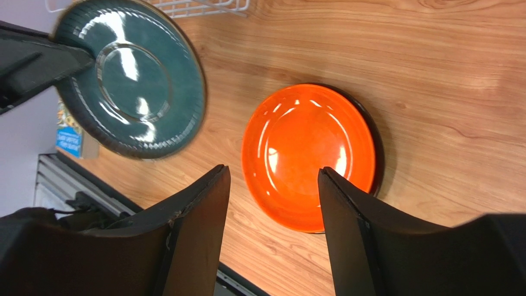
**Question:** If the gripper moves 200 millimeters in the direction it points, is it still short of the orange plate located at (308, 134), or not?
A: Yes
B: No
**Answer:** B

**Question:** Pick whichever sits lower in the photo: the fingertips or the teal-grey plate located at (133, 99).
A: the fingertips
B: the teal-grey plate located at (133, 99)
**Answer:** A

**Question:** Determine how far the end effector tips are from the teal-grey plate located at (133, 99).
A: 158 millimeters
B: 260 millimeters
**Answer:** A

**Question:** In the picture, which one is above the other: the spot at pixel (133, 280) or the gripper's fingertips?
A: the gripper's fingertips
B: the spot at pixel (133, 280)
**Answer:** A

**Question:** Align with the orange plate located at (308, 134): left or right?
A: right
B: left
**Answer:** A

